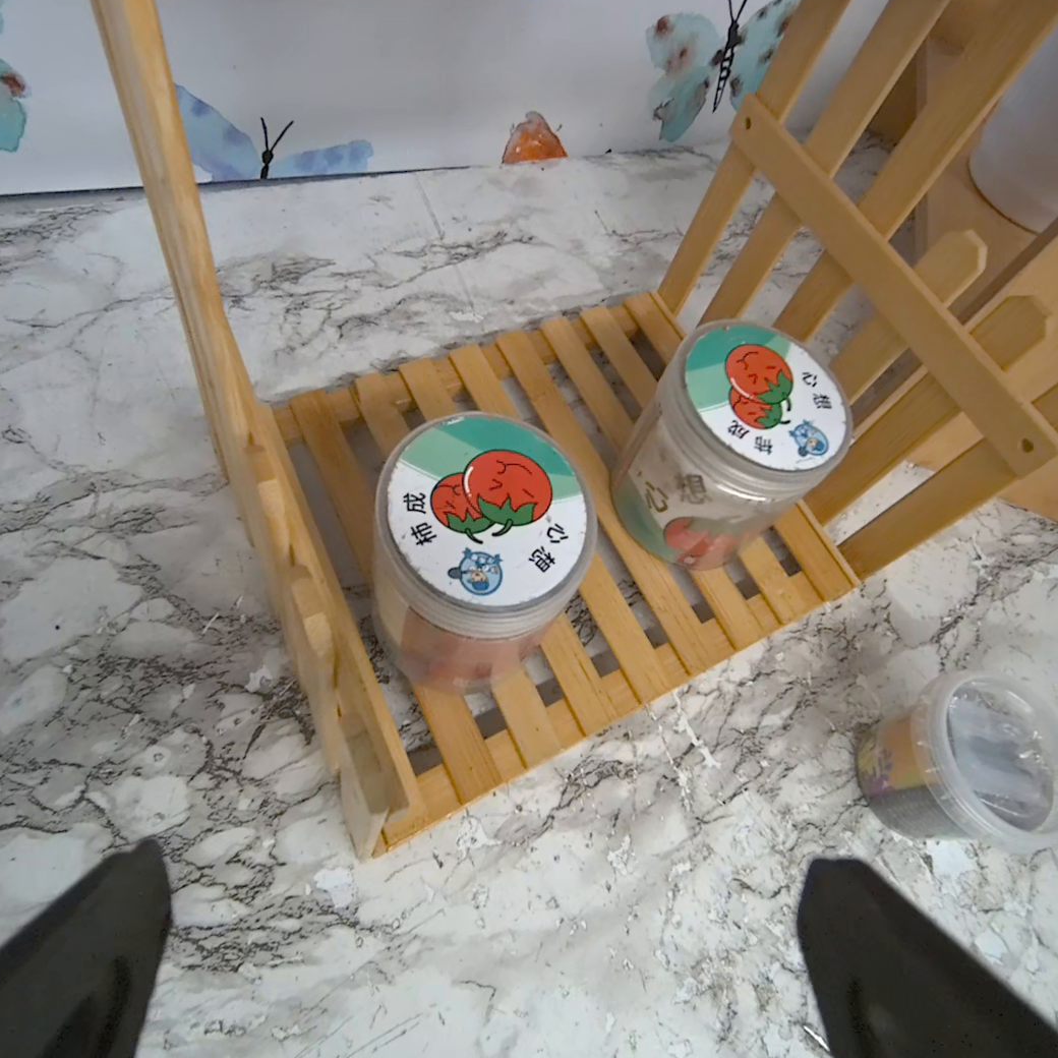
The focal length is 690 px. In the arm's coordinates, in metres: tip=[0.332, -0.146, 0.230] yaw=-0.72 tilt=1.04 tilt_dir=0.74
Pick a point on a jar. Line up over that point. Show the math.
Jar: at (740, 439)
Where the gripper would land: (388, 933)
Error right in the picture ≈ 0.128 m
Error up in the picture ≈ 0.163 m
Picture right, in the arm's axes = (cos(yaw), sin(yaw)) = (cos(-0.72), sin(-0.72)) = (0.752, -0.659)
Picture up, in the arm's axes = (-sin(yaw), cos(yaw)) = (0.659, 0.752)
Move = error right · picture right + error up · picture up = 0.128 · (0.752, -0.659) + 0.163 · (0.659, 0.752) = (0.204, 0.038) m
New position = tip + move = (0.332, -0.146) + (0.204, 0.038) = (0.536, -0.108) m
Distance to move = √(0.204² + 0.038²) = 0.208 m
Lined up to begin with (within 0.02 m)? 0.208 ≥ 0.02, so no
